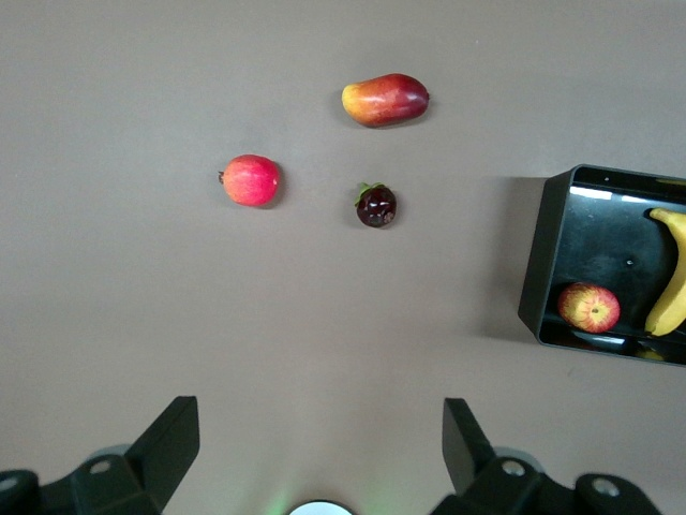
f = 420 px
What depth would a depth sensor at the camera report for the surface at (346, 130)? Approximately 63.2 centimetres.
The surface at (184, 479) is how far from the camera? Approximately 73.2 centimetres.
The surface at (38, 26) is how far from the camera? Approximately 63.7 centimetres.
